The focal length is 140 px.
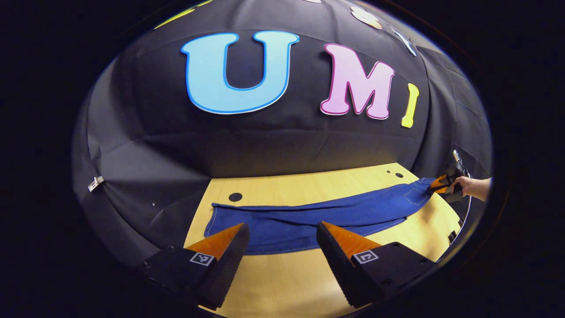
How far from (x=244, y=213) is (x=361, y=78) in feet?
2.137

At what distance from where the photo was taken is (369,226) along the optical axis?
340 mm

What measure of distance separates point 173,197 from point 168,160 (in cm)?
18.0

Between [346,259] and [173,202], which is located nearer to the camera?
[346,259]

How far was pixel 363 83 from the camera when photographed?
1.209 ft

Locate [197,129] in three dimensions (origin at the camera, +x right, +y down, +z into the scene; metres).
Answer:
(-0.272, -0.118, 0.382)

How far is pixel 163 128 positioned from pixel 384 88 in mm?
839

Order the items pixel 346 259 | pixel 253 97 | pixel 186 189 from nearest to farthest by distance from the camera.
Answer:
pixel 346 259 → pixel 253 97 → pixel 186 189

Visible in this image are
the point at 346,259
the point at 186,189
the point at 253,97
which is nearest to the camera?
the point at 346,259

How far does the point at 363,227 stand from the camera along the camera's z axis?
0.340m

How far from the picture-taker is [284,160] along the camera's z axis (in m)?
0.549

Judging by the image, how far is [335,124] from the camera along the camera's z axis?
471mm

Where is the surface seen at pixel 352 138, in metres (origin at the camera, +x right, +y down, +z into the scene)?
(0.291, -0.113, 0.525)

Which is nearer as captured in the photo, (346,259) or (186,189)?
(346,259)

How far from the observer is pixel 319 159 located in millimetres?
573

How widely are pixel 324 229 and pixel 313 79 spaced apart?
1.408 feet

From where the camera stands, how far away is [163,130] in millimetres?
340

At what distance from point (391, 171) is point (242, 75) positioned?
2.849 ft

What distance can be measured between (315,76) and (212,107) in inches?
12.66

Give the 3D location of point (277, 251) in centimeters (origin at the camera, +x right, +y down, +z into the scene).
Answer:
(-1.1, 26.2, 29.9)

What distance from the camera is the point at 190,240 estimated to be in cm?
29.1

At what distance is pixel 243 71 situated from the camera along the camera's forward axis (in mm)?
296

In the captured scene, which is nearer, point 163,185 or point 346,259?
point 346,259
